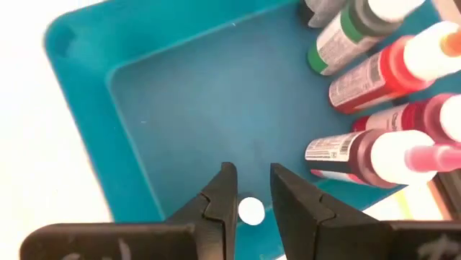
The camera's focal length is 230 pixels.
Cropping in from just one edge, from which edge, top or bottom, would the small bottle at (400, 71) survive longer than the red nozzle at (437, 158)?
bottom
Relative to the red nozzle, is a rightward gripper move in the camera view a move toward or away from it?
toward
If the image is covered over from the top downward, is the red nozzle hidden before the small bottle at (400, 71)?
no
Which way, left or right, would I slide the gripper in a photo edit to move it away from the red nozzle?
left
